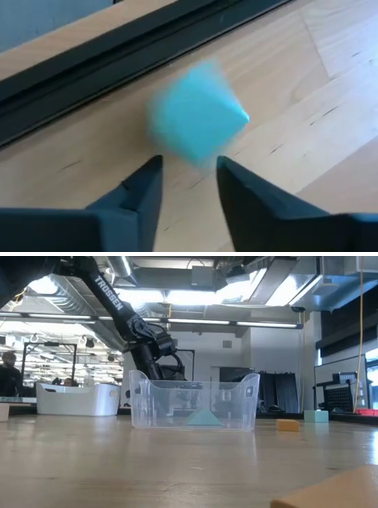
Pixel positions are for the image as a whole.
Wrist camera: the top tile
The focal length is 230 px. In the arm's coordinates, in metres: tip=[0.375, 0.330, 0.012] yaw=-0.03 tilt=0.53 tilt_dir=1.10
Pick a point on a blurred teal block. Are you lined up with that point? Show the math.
Blurred teal block: at (199, 120)
Where the gripper would land: (186, 167)
Gap right in the picture ≈ -0.002 m
Gap up in the picture ≈ 0.021 m
Picture right, in the arm's axes = (cos(yaw), sin(yaw)) = (cos(-0.03), sin(-0.03)) = (1.000, -0.030)
Picture up, in the arm's axes = (-sin(yaw), cos(yaw)) = (0.030, 1.000)
Move = gap right × picture right + gap up × picture up = -0.002 × (1.000, -0.030) + 0.021 × (0.030, 1.000) = (-0.001, 0.021) m
Goal = tip + move = (0.375, 0.330) + (-0.001, 0.021) = (0.374, 0.351) m
Length of the move = √((-0.001)² + 0.021²) = 0.021 m
Lined up (within 0.02 m)? 0.021 ≥ 0.02, so no
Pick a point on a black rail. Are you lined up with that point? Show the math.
Black rail: at (83, 77)
Where the gripper would land: (186, 167)
Gap right in the picture ≈ -0.050 m
Gap up in the picture ≈ 0.039 m
Picture right, in the arm's axes = (cos(yaw), sin(yaw)) = (cos(-0.03), sin(-0.03)) = (1.000, -0.030)
Picture up, in the arm's axes = (-sin(yaw), cos(yaw)) = (0.030, 1.000)
Move = gap right × picture right + gap up × picture up = -0.050 × (1.000, -0.030) + 0.039 × (0.030, 1.000) = (-0.049, 0.041) m
Goal = tip + move = (0.375, 0.330) + (-0.049, 0.041) = (0.326, 0.371) m
Length of the move = √((-0.049)² + 0.041²) = 0.064 m
Lined up (within 0.02 m)? 0.064 ≥ 0.02, so no
